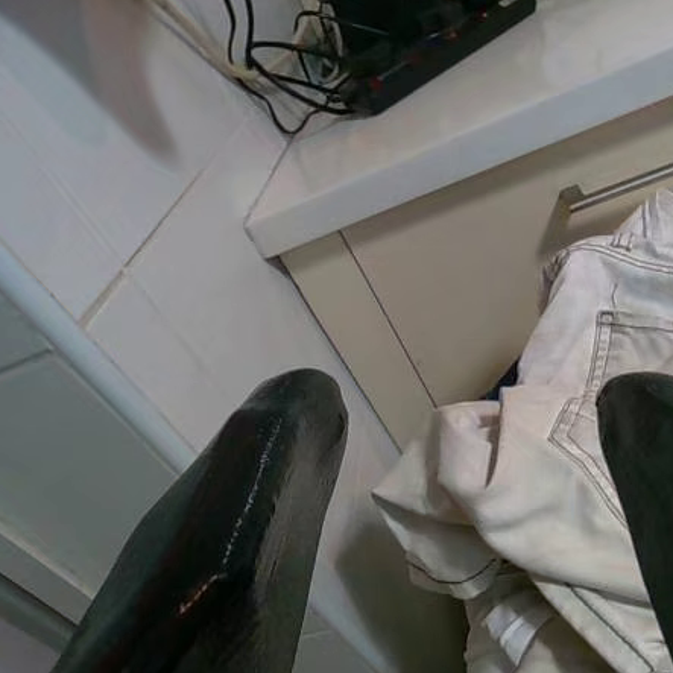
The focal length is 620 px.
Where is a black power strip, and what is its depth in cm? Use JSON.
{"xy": [371, 94], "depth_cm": 60.8}
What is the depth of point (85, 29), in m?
0.37
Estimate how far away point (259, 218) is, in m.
0.50
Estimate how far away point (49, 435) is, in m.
0.32
